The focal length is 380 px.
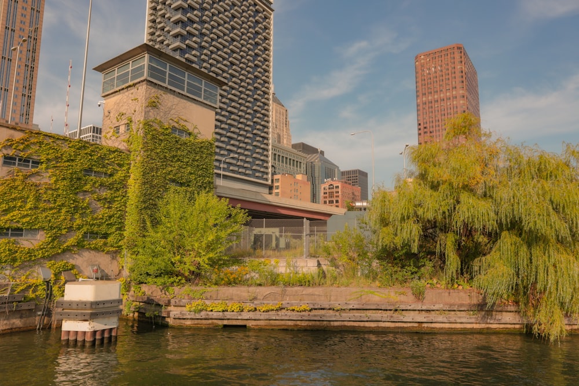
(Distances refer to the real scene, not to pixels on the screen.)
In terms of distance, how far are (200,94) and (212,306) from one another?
55.8 ft

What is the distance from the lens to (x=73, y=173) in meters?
21.2

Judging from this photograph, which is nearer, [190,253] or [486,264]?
[486,264]

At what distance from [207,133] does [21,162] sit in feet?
41.8

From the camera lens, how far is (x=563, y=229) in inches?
604

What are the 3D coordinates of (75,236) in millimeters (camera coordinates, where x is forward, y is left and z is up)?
(20969, 11938, -2455)

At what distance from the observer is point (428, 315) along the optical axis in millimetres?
18312

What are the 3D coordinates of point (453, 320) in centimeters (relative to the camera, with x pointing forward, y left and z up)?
(1805, -788, -615)

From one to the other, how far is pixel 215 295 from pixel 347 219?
16762 mm

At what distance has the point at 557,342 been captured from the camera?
15.6m

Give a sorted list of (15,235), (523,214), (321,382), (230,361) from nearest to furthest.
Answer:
(321,382)
(230,361)
(523,214)
(15,235)

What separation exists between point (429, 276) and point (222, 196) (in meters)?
25.0

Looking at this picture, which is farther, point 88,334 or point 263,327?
point 263,327

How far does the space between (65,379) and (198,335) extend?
6497 mm

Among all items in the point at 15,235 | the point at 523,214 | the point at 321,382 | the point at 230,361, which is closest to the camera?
the point at 321,382

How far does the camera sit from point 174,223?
21.2 meters

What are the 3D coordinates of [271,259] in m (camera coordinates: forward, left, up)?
(24.39, 1.15, -4.32)

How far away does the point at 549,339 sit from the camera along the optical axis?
627 inches

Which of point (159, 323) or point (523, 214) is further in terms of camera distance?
point (159, 323)

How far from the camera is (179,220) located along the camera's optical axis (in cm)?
2141

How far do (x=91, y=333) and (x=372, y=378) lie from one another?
11386mm

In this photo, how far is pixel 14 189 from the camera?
1883cm

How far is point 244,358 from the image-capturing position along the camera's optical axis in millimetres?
13672
